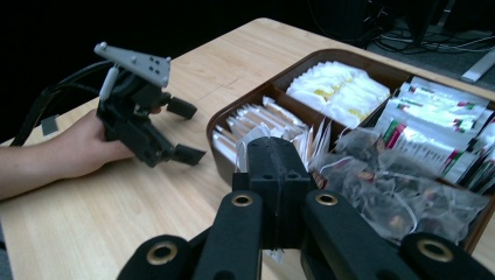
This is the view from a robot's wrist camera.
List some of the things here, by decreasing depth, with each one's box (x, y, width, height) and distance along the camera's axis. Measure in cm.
brown plastic tray: [207, 49, 288, 204]; 34.2 cm
white plastic packet: [410, 77, 80, 30]; 29.6 cm
white plastic packet: [212, 131, 24, 32]; 28.2 cm
white plastic packet: [375, 110, 104, 73]; 23.3 cm
white plastic packet: [473, 117, 22, 39]; 22.9 cm

